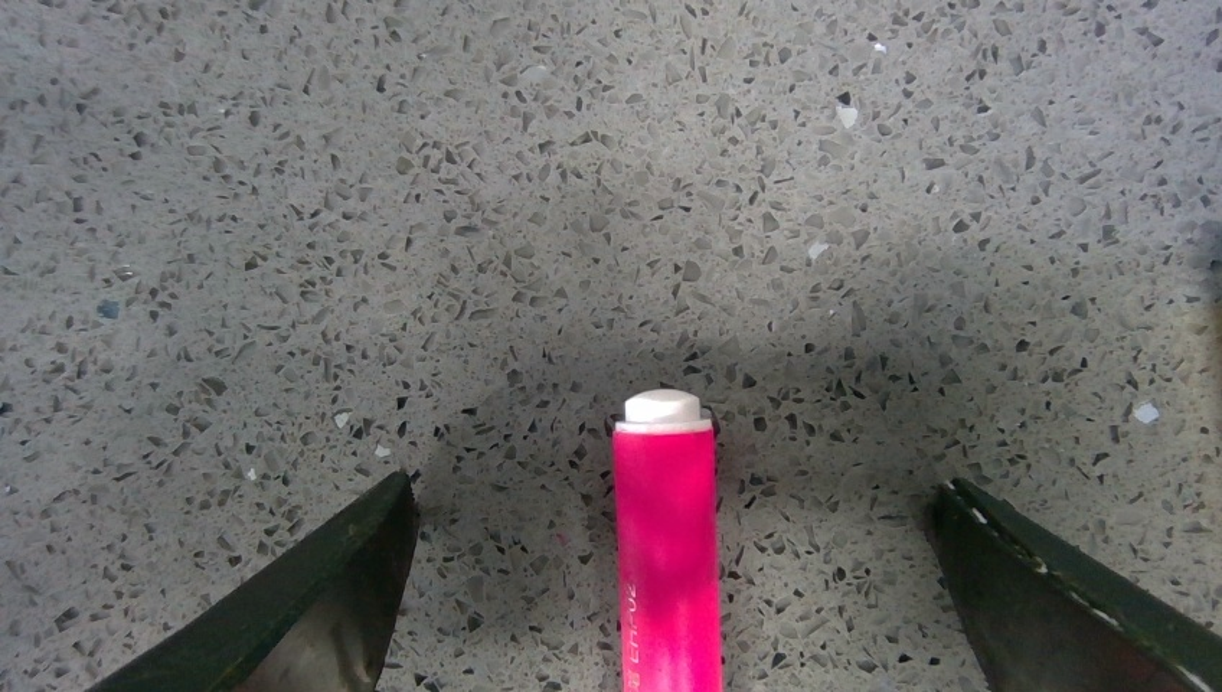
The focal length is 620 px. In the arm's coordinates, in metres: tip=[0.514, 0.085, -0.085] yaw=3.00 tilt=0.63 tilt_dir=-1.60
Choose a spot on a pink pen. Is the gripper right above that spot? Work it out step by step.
Pink pen: at (663, 431)
Where the gripper would land: (661, 490)
Error right in the image ≈ 0.001 m
Error up in the image ≈ 0.010 m
Image right, in the arm's axes = (cos(yaw), sin(yaw)) = (cos(3.00), sin(3.00)) = (-0.990, 0.141)
Image up, in the arm's axes = (-sin(yaw), cos(yaw)) = (-0.141, -0.990)
Move = error right * image right + error up * image up = 0.001 * (-0.990, 0.141) + 0.010 * (-0.141, -0.990) = (-0.002, -0.010) m
Goal = tip + move = (0.514, 0.085) + (-0.002, -0.010) = (0.512, 0.075) m
Distance to move = sqrt((-0.002)^2 + (-0.010)^2) = 0.010 m
Lined up (within 0.02 m)? 0.010 < 0.02, so yes
